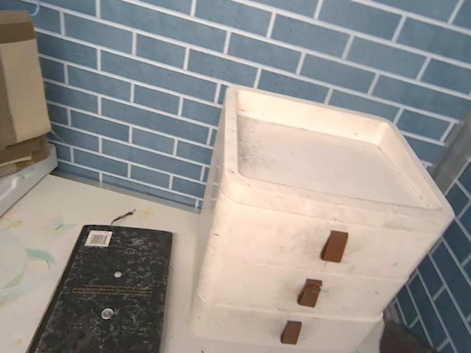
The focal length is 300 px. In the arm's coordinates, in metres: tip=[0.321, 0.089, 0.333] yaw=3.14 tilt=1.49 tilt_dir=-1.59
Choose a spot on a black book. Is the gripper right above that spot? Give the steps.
Black book: at (112, 291)
Spot straight below the gripper: below the image
Gap right in the image ≈ -0.115 m
Gap up in the image ≈ 0.223 m
Image right, in the arm's axes = (cos(yaw), sin(yaw)) = (cos(3.14), sin(3.14)) = (-1.000, 0.002)
Image up, in the arm's axes = (-sin(yaw), cos(yaw)) = (-0.002, -1.000)
Move = gap right × image right + gap up × image up = -0.115 × (-1.000, 0.002) + 0.223 × (-0.002, -1.000) = (0.115, -0.223) m
Goal = tip + move = (0.321, 0.089) + (0.115, -0.223) = (0.436, -0.134) m
Distance to move = √(0.115² + (-0.223)²) = 0.251 m
Lined up (within 0.02 m)? 0.251 ≥ 0.02, so no
